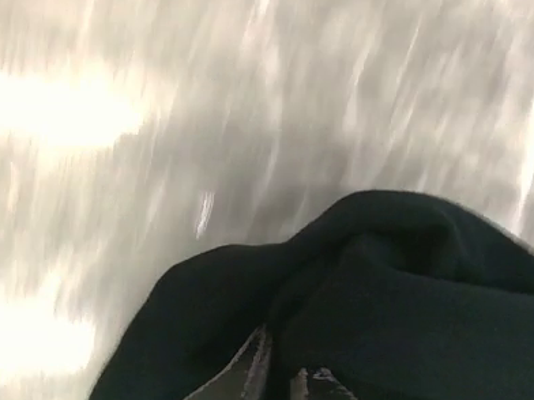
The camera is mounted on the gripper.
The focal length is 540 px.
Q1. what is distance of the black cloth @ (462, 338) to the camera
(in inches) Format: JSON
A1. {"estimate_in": 8.1}

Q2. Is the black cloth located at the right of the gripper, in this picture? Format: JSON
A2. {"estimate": true}

